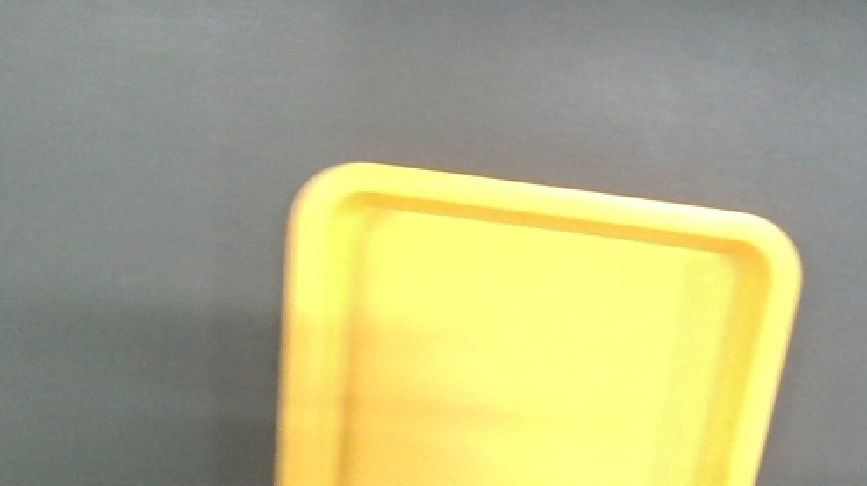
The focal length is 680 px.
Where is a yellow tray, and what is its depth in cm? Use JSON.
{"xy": [515, 357], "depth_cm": 39.2}
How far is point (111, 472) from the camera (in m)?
0.413
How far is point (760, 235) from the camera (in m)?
0.353
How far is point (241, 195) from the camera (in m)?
0.373
